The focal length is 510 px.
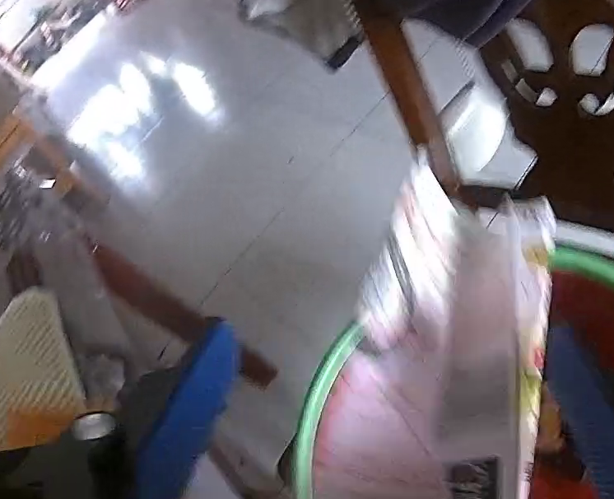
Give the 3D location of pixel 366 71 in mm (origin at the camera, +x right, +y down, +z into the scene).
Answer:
(202, -630, 1710)

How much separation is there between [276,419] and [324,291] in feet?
1.116

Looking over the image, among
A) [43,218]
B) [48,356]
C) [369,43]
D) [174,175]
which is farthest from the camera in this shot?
[174,175]

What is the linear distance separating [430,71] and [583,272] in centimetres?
142.0

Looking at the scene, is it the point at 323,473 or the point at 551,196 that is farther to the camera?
the point at 551,196

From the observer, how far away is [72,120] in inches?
123.75

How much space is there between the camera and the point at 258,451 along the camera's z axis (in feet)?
3.620

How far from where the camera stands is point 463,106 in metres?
0.570

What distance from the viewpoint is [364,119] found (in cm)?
156.1

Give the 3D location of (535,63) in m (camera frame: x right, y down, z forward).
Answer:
(0.198, -0.163, 0.392)

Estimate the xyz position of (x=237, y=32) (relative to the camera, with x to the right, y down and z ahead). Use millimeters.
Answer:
(-404, -1145, 2532)

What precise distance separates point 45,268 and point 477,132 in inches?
20.09

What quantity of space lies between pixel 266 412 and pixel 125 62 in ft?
9.669

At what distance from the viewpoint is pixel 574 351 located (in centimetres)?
8.9

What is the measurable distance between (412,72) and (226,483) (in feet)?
1.351

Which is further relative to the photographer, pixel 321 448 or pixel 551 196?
pixel 551 196

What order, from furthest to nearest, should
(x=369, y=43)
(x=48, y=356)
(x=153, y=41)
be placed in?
(x=153, y=41), (x=369, y=43), (x=48, y=356)

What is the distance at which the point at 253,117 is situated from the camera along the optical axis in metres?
1.919

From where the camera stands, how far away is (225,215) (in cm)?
165.6

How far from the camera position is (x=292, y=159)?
1.638m

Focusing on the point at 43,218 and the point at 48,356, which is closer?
the point at 48,356

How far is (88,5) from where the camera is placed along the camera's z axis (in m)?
4.357

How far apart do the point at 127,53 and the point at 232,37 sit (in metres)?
1.297
